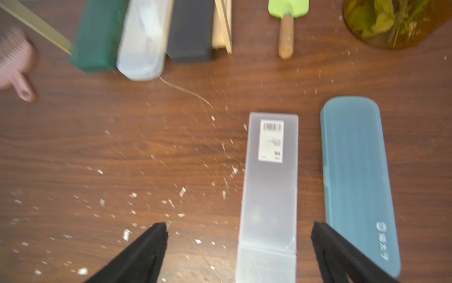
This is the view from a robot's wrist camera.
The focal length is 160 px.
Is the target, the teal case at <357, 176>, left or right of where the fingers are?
right
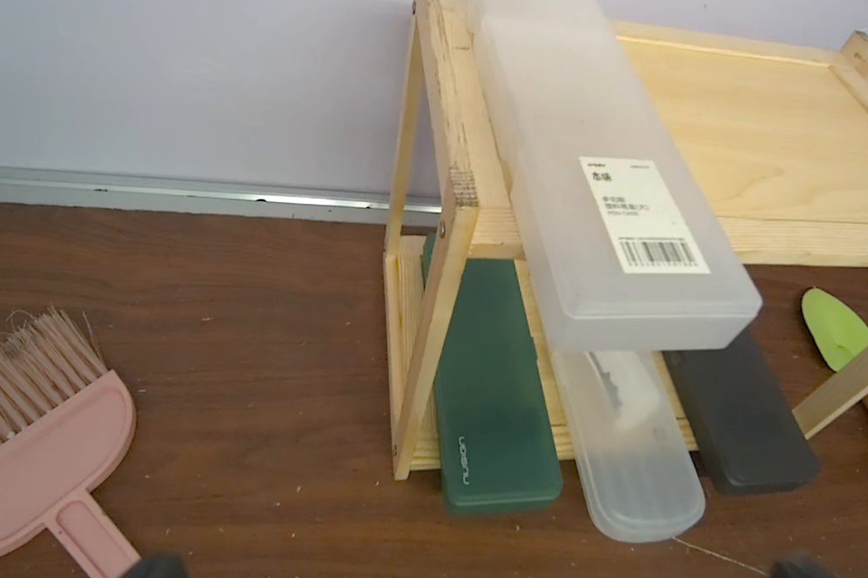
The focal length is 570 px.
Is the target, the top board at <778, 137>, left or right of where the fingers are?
right
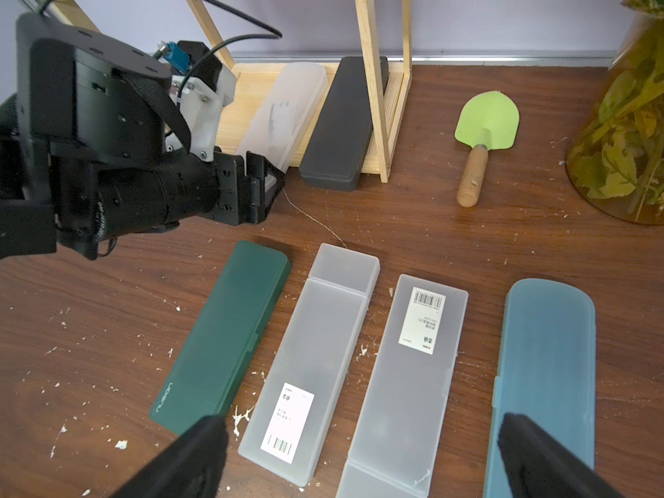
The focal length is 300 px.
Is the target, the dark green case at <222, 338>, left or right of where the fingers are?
left
